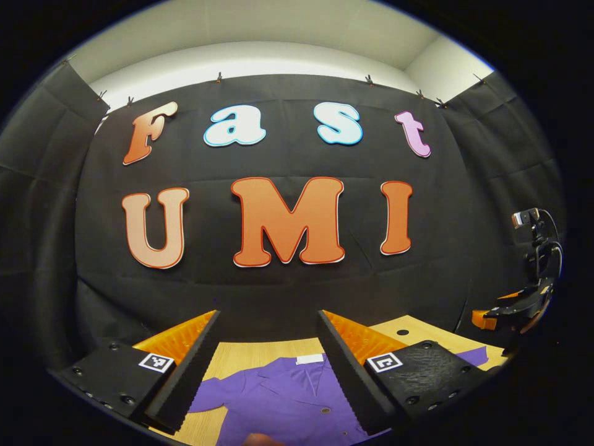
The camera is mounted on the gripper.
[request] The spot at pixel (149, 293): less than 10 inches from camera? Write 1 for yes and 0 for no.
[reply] 0
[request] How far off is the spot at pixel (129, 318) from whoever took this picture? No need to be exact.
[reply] 22 inches
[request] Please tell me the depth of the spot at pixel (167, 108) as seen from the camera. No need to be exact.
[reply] 24 inches
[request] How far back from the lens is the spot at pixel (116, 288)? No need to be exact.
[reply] 22 inches
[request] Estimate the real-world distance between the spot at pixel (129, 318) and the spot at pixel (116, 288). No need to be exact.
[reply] 7 inches
